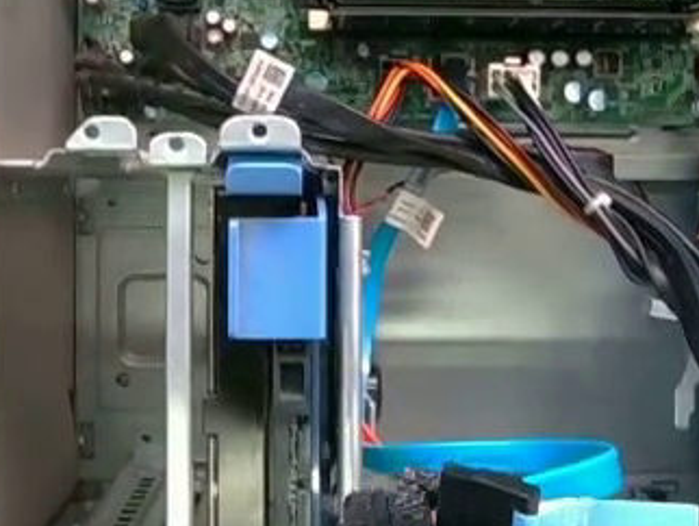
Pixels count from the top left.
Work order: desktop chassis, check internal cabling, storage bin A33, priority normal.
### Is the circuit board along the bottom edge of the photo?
No, the circuit board is along the top edge of the photo.

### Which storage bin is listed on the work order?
Bin A33

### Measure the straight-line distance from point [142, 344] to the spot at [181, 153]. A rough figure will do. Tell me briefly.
0.17 m

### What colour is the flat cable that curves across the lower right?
Bright blue

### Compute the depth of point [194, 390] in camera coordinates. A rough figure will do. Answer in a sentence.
The depth is 0.20 m.

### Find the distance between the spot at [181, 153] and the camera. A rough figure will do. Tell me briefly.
Somewhere near 0.18 m.

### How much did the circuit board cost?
The photo doesn't show what the circuit board cost, so I can't tell.

